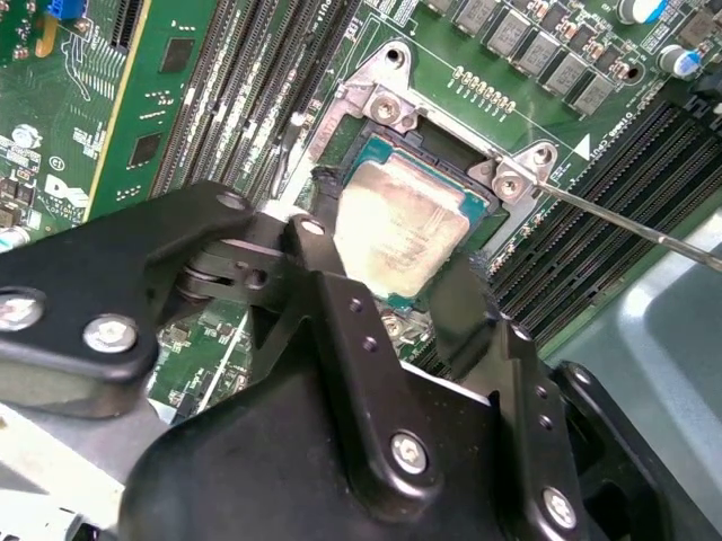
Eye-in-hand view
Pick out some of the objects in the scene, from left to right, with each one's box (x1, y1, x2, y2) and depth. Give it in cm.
green circuit board: [0, 0, 722, 411]; 10.8 cm
black RAM slot: [111, 0, 142, 53]; 12.0 cm
thin metal rod: [535, 183, 722, 273]; 9.6 cm
blue capacitor: [658, 44, 701, 79]; 11.9 cm

